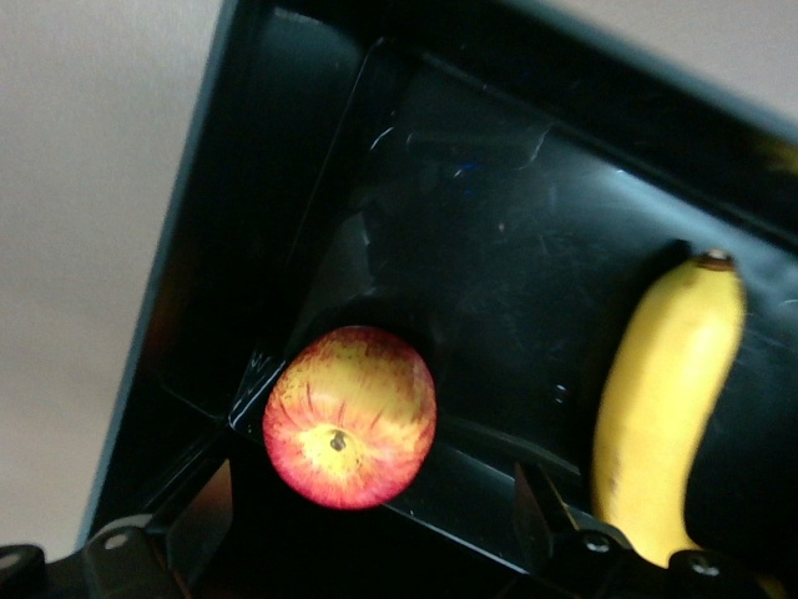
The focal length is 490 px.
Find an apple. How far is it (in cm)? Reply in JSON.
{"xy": [350, 414], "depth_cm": 18.4}
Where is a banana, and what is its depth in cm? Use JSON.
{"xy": [675, 358], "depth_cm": 18.6}
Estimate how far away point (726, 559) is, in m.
0.096
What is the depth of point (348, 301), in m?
0.244
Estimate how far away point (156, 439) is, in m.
0.200
